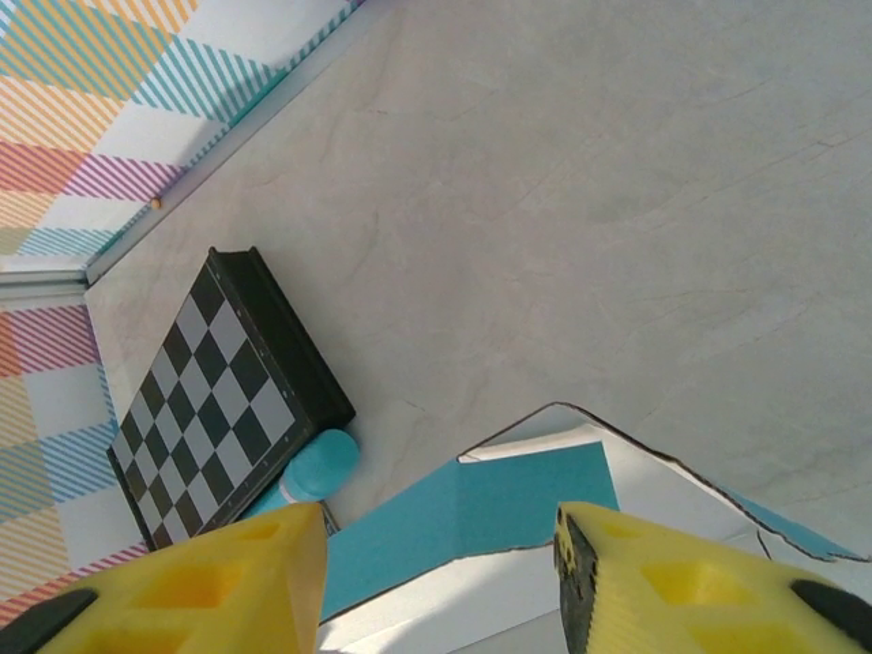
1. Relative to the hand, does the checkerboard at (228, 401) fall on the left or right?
left
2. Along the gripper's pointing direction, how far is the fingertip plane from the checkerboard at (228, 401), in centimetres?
31.4
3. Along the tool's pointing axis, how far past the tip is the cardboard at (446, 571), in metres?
0.015
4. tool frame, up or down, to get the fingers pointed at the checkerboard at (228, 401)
down
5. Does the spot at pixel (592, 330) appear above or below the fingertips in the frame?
Above.
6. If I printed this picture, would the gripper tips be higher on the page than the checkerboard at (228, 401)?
No.
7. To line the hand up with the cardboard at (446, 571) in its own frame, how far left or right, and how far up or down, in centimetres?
0.2 to the right / 2.9 down
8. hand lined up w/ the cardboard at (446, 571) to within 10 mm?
No.
